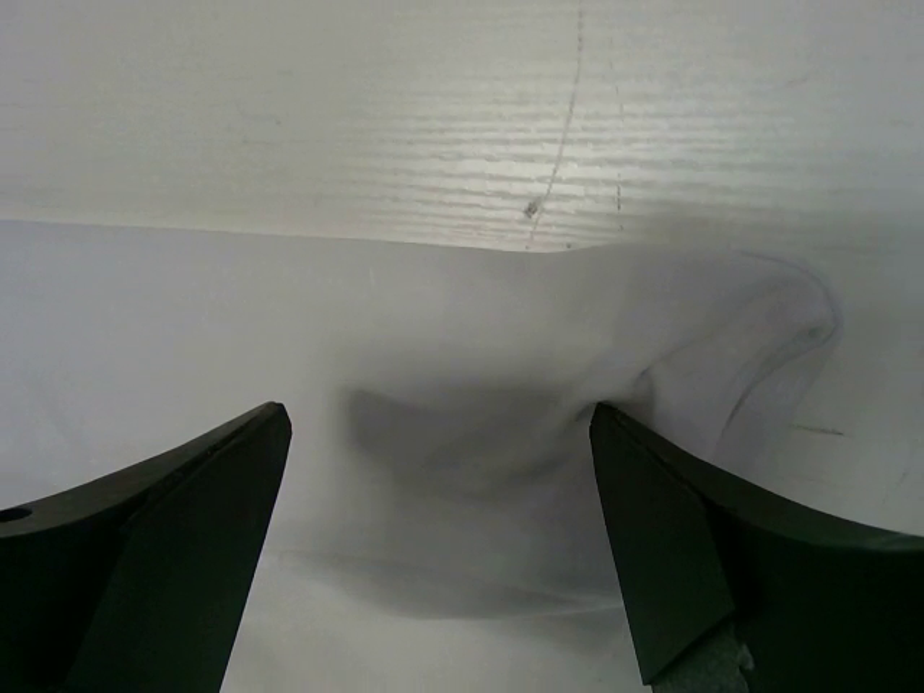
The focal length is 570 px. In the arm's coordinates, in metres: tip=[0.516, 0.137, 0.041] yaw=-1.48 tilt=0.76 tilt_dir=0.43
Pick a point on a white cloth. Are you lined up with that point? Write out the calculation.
White cloth: pixel (438, 559)
Going straight down, the gripper lands at: (463, 398)
Gap right in the image ~ -0.009 m
Gap up in the image ~ -0.055 m
Image right, in the arm's axes = (cos(yaw), sin(yaw)) = (cos(-1.48), sin(-1.48)) = (0.091, -0.996)
Image up, in the arm's axes = (-sin(yaw), cos(yaw)) = (0.996, 0.091)
Move = gap right * image right + gap up * image up = -0.009 * (0.091, -0.996) + (-0.055) * (0.996, 0.091) = (-0.056, 0.004) m
Target = tip + move = (0.516, 0.137) + (-0.056, 0.004) = (0.460, 0.141) m
Distance to move = sqrt((-0.056)**2 + 0.004**2) = 0.056 m
Lined up (within 0.02 m)? 0.056 >= 0.02, so no
